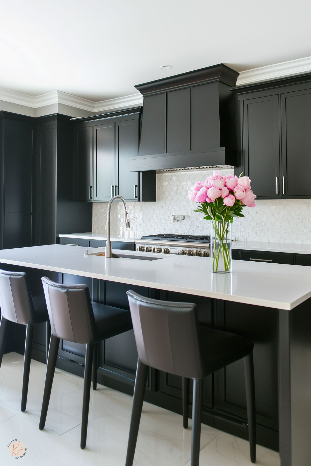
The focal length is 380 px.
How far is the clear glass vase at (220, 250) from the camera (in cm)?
210.7
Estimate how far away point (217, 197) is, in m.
2.004
